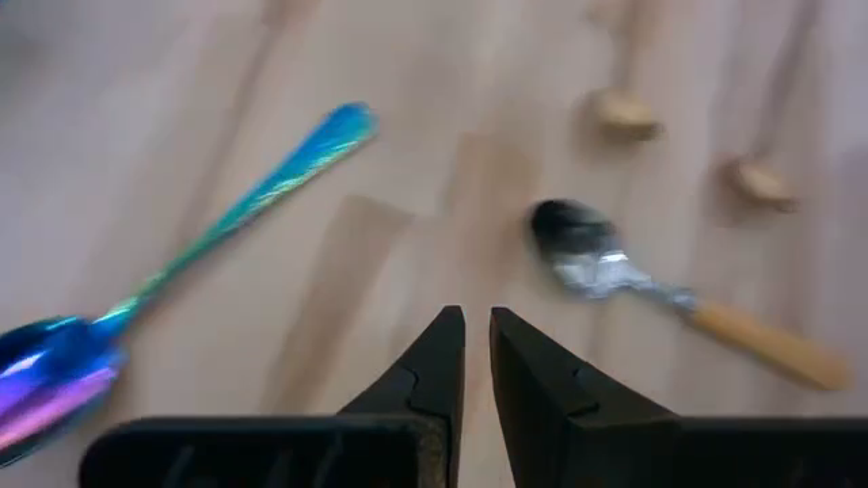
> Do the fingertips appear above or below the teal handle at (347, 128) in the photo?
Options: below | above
below
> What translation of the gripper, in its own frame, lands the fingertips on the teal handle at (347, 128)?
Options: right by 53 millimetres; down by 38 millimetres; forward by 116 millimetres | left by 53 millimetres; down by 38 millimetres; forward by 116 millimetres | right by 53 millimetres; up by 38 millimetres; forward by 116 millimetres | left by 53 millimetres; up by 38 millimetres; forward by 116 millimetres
left by 53 millimetres; up by 38 millimetres; forward by 116 millimetres
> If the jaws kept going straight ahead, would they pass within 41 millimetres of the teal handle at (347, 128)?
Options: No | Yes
No
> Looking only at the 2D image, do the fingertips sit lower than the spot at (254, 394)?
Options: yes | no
no
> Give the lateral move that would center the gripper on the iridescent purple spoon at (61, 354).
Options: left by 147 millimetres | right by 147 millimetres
left by 147 millimetres
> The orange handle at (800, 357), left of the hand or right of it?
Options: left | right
right
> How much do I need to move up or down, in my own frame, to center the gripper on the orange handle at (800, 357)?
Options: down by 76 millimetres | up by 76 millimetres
down by 76 millimetres
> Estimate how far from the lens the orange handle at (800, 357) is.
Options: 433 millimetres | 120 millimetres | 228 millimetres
228 millimetres
